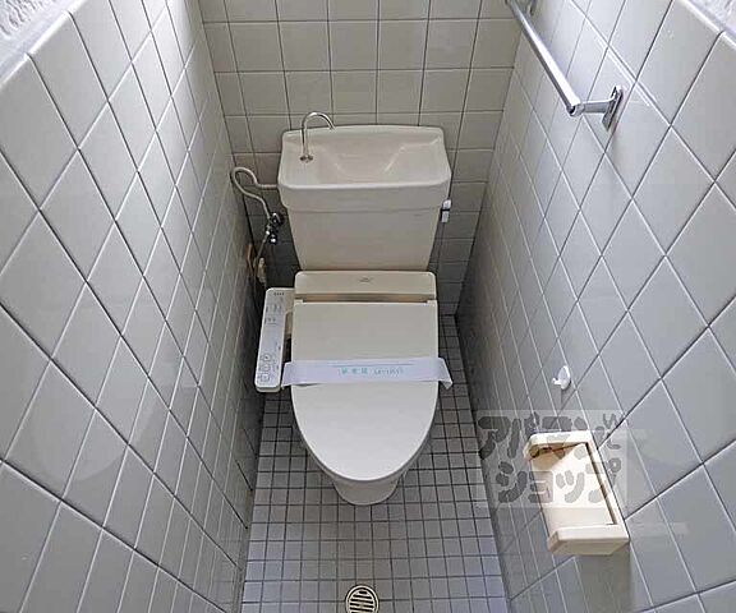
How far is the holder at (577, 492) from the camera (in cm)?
70.2
